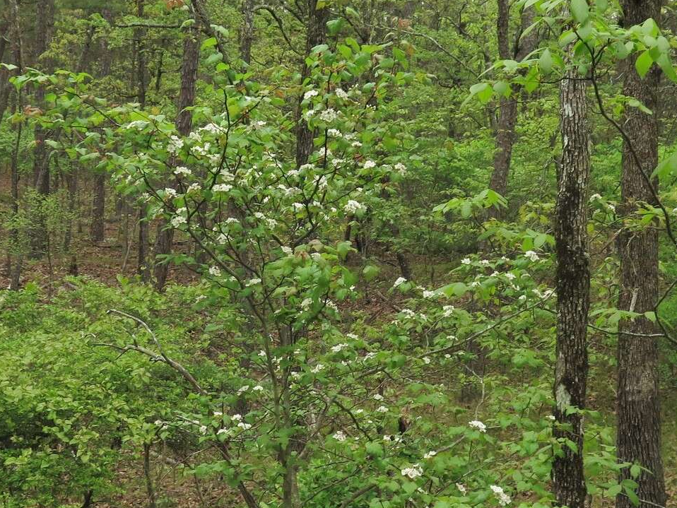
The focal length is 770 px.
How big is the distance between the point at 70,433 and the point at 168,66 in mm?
18323

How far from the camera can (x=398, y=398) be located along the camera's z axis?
4250 mm

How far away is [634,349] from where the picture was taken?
21.1 feet

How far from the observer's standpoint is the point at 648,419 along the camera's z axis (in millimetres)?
6333

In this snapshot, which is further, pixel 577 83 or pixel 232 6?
pixel 232 6

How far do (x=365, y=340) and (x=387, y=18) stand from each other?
1620cm

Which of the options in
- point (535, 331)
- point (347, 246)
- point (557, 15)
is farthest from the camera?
point (535, 331)

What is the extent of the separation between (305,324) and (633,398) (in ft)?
12.2

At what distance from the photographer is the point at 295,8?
8198 millimetres

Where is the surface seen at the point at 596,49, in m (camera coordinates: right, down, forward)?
(0.94, -0.74, 2.83)

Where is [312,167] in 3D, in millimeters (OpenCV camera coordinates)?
(-131, -430, 3858)

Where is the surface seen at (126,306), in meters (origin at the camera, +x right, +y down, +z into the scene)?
(-2.44, 0.61, 8.73)

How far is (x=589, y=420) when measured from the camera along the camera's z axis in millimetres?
4828

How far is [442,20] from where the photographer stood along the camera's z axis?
22.6 m

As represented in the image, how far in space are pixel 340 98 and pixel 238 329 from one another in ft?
4.73

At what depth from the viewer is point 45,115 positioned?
3871 millimetres

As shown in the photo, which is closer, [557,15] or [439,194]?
[557,15]

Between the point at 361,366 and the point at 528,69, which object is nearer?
the point at 528,69

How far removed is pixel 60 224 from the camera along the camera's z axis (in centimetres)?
2039

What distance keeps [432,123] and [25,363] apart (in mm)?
7461

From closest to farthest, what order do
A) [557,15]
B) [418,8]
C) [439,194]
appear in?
[557,15], [439,194], [418,8]

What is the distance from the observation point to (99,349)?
7811mm

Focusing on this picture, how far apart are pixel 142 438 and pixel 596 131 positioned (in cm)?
1233
